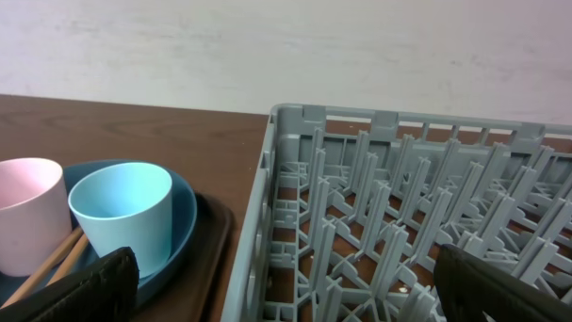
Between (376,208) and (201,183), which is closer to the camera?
(376,208)

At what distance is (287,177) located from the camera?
0.403m

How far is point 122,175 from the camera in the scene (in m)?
0.270

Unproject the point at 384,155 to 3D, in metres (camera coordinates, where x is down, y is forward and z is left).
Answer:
(-0.007, 0.420, -0.135)

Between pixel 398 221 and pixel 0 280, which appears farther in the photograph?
pixel 398 221

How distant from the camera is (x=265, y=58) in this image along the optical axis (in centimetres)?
56.3

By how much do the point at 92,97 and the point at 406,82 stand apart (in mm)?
626

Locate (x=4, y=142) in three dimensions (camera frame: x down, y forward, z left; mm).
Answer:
(-28, 458, 435)

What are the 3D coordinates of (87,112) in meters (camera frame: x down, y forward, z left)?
(-0.093, 0.573, 0.381)

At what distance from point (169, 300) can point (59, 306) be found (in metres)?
0.215

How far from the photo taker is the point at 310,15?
523 mm

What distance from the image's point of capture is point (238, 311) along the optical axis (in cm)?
15.4

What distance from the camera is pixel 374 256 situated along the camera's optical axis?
30.2cm

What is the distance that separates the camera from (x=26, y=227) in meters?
0.228

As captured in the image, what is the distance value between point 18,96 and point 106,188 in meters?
0.552

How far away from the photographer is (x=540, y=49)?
0.536 m

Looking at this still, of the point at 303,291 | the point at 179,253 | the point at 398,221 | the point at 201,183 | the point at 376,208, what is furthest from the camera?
the point at 201,183

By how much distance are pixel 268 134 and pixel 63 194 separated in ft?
0.631

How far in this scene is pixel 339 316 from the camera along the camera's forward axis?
0.241m

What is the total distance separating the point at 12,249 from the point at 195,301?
0.148 meters

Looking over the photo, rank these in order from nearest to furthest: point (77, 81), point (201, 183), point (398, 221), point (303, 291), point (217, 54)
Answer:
point (303, 291)
point (398, 221)
point (201, 183)
point (217, 54)
point (77, 81)

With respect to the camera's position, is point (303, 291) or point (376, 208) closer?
point (303, 291)

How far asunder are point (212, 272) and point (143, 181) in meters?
0.104
